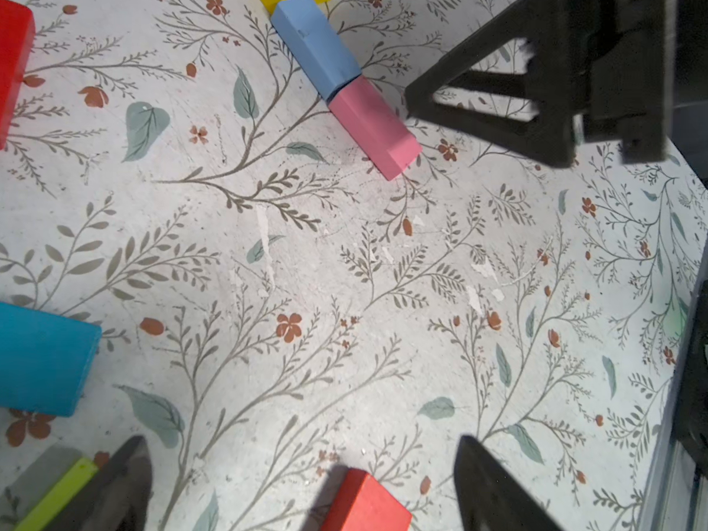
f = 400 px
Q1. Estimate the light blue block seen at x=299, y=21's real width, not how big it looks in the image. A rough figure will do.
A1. Just about 3 cm.

